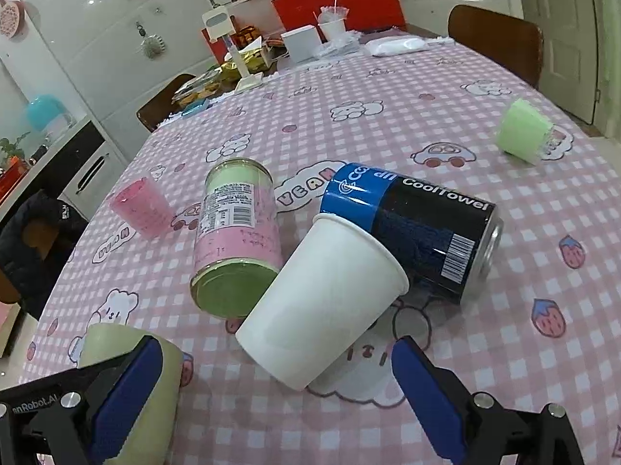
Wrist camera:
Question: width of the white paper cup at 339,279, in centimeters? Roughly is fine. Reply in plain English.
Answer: To fit around the white paper cup at 339,279, the fingers should spread 6cm.

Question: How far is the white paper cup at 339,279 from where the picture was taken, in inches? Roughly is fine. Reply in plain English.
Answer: The estimated depth of the white paper cup at 339,279 from the camera is 6in.

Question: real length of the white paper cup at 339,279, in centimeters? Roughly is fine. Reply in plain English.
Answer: Measured end to end, the white paper cup at 339,279 is approximately 9cm.

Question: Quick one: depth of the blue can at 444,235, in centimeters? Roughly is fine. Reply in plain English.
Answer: Along the camera's viewing axis, the blue can at 444,235 is 14cm out.

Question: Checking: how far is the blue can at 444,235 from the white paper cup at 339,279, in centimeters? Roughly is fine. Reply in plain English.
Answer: Straight-line distance, the blue can at 444,235 to the white paper cup at 339,279: 6cm.

